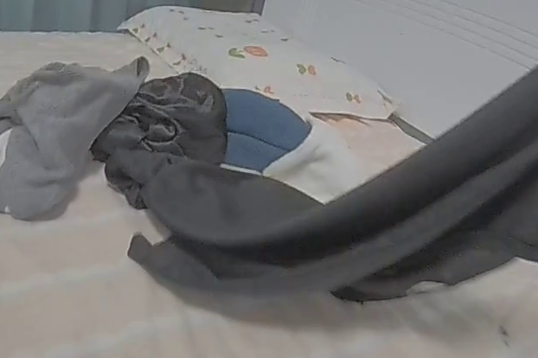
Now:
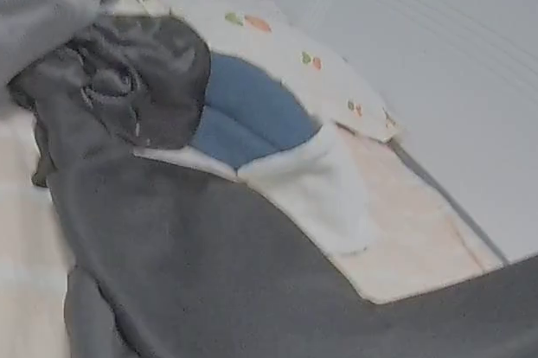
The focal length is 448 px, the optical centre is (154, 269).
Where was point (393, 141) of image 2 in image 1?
[393, 116]
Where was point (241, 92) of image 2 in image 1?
[252, 116]
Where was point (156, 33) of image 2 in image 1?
[182, 89]
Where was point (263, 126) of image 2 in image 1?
[272, 137]
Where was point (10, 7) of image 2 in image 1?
[89, 99]
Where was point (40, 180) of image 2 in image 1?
[135, 203]
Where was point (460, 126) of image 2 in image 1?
[446, 91]
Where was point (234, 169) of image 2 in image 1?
[259, 171]
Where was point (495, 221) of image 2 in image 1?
hidden
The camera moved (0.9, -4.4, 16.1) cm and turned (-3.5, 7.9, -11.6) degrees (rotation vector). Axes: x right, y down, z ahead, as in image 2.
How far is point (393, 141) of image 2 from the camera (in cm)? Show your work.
In image 1: (393, 116)
Lens distortion: too large to triangulate
Depth by eye ≈ 80.4 cm
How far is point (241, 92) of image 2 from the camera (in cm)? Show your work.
In image 1: (252, 116)
Lens distortion: too large to triangulate
Depth by eye ≈ 41.5 cm
